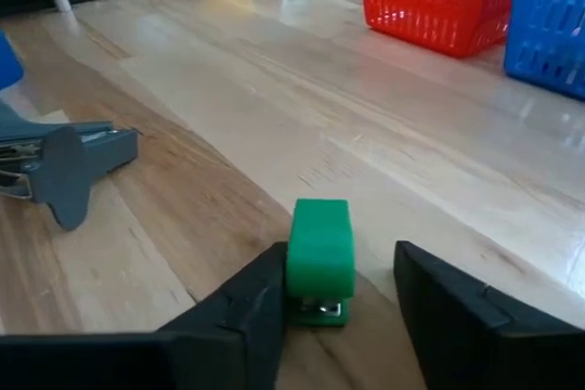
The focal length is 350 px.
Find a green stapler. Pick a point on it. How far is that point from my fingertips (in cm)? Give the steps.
Where the fingertips would meet: at (346, 256), depth ~ 10.9 cm
Green stapler: at (320, 258), depth ~ 8.7 cm
Forward = object depth - fingertip depth = 8.7 - 10.9 = -2.2 cm
Right of the fingertips ~ -0.9 cm
Down from the fingertips ~ -0.3 cm
Distance = sqrt(forward**2 + right**2 + down**2) = sqrt((-2.2)**2 + (-0.9)**2 + (-0.3)**2) = 2.4 cm
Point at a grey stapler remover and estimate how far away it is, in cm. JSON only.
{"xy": [40, 163], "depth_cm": 10.9}
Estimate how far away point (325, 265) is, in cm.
8.6
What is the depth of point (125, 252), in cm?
11.4
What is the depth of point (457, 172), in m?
0.144
